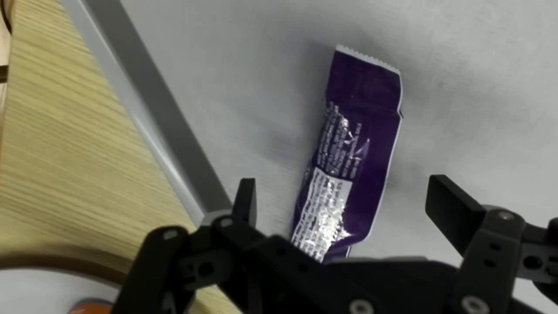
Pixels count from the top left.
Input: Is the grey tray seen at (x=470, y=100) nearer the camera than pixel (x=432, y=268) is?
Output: No.
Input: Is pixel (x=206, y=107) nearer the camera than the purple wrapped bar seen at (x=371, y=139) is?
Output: No.
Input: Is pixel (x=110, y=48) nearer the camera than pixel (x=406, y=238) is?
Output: Yes.
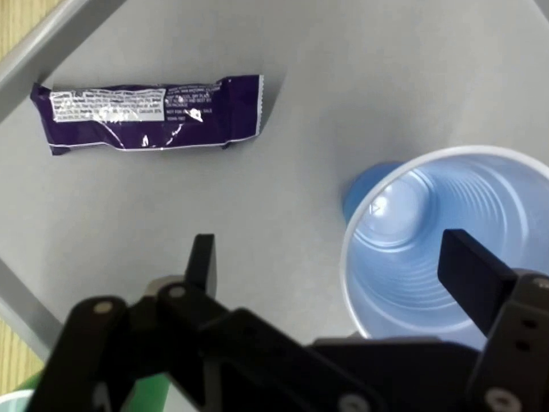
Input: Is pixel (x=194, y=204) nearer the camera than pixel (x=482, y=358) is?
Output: No.
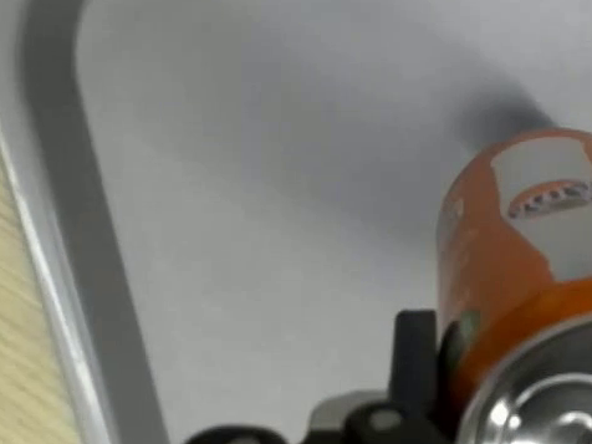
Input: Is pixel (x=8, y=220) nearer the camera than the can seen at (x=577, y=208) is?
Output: No.
